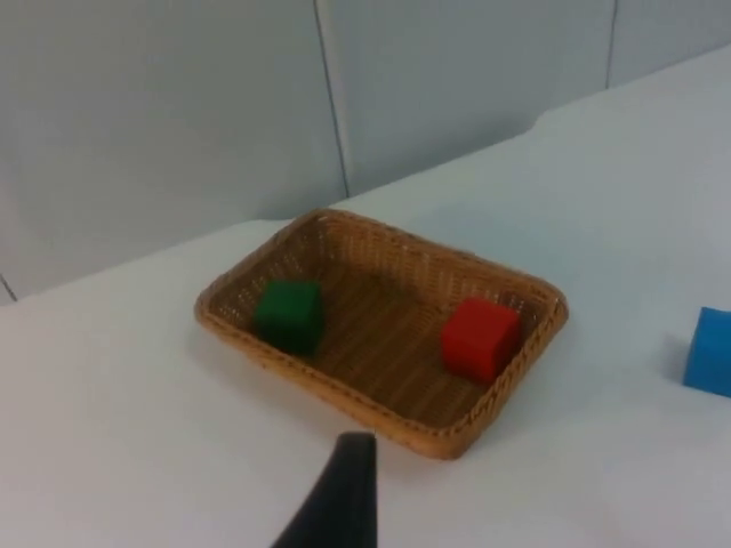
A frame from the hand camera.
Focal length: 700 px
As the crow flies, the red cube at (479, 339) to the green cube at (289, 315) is 0.163 m.
